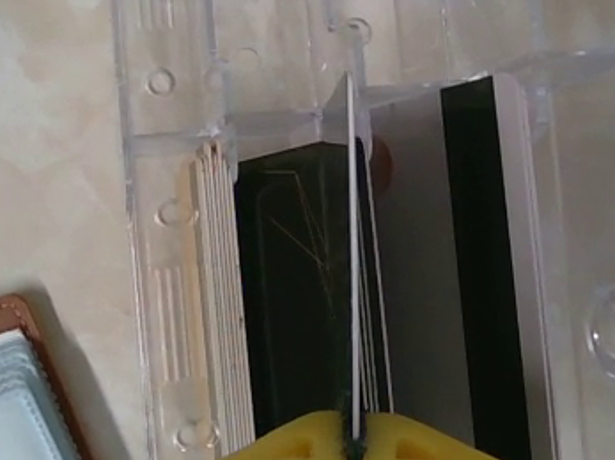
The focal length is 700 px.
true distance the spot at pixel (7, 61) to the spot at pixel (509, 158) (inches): 5.7
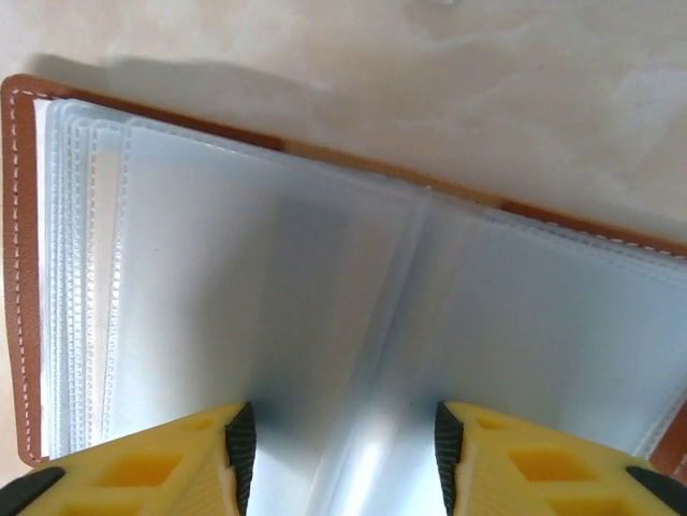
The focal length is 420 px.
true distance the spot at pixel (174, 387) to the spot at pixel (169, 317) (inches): 0.8
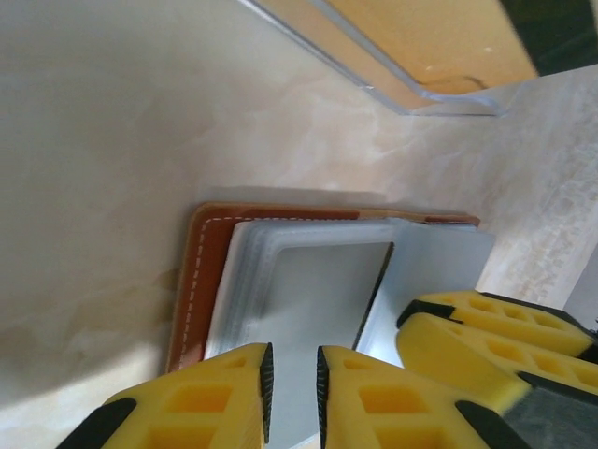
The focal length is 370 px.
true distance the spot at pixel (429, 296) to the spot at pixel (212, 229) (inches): 3.7
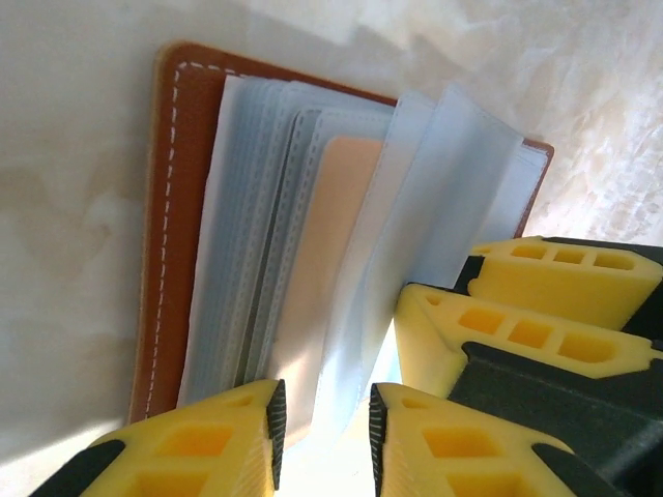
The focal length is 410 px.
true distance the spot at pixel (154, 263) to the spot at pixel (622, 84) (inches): 8.9
